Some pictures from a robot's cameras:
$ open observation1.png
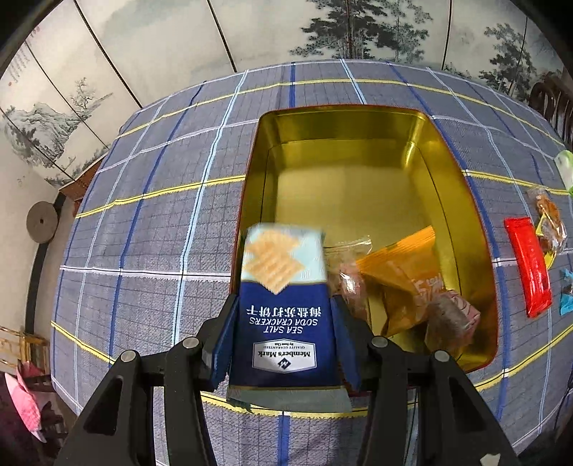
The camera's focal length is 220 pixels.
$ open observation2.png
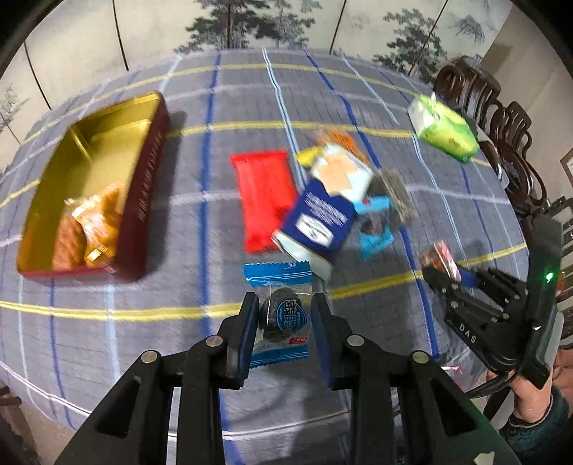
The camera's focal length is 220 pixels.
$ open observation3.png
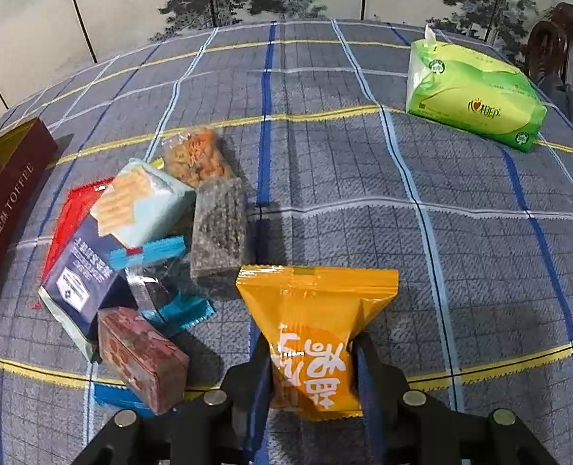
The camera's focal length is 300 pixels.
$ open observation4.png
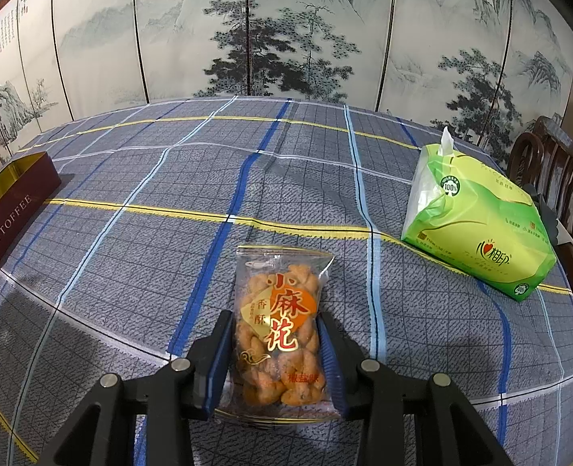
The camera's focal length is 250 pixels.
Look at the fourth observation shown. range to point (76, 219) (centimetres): 17.3
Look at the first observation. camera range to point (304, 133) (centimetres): 22.0
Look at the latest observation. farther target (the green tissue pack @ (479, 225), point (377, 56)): point (377, 56)
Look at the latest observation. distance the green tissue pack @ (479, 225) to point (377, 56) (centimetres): 86.6
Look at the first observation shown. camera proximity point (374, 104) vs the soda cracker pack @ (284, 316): soda cracker pack @ (284, 316)
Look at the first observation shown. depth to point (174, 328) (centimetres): 17.4
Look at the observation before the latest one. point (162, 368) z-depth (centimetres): 11.2
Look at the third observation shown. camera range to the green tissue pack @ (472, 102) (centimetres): 20.9
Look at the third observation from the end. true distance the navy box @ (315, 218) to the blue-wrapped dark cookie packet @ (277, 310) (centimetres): 9.5
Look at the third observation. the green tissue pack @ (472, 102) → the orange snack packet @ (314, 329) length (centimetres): 23.9
